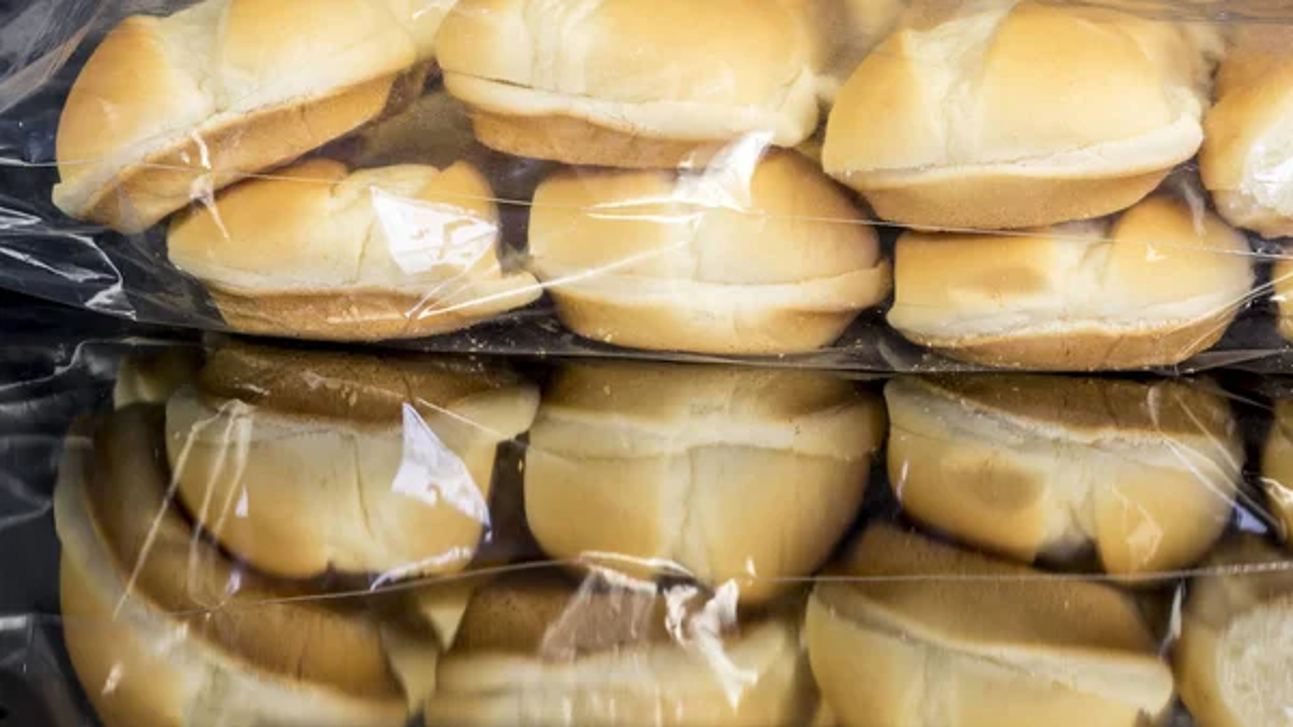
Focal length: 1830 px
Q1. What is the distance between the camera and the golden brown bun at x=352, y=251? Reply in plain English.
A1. About 510 millimeters.

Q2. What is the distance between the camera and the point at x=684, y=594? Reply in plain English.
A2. About 474 millimeters.

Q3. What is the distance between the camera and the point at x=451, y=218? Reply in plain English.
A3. About 512 millimeters.

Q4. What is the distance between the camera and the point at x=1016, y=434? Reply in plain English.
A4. About 534 millimeters.

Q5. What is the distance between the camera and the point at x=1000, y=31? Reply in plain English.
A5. About 485 millimeters.

